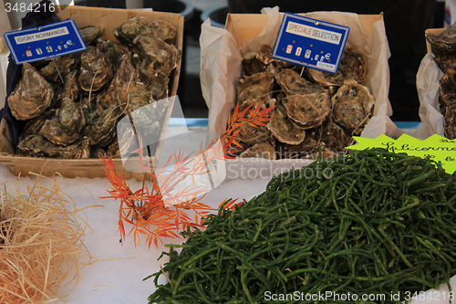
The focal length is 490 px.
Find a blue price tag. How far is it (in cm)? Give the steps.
Location: (45, 42)
Endpoints: (8, 47), (81, 36)
Apparent size = √((81 - 8)² + (47 - 36)²) = 74 px
Physical size ≈ 12.0 cm
Depth = focal length · physical size / apparent size = 490 · 12.0 / 74 = 79.5 cm
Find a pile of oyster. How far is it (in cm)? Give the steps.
Location: (95, 91)
Endpoints: (18, 144), (175, 35)
Apparent size = √((175 - 18)² + (144 - 35)²) = 191 px
Physical size ≈ 30.7 cm
Depth = focal length · physical size / apparent size = 490 · 30.7 / 191 = 78.8 cm
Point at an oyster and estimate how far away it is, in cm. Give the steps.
Location: (54, 149)
Endpoints: (17, 146), (89, 151)
Apparent size = √((89 - 17)² + (151 - 146)²) = 72 px
Physical size ≈ 10.7 cm
Depth = focal length · physical size / apparent size = 490 · 10.7 / 72 = 72.8 cm
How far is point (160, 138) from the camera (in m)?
0.717
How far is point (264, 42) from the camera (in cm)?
86.7
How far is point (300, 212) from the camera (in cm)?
52.9
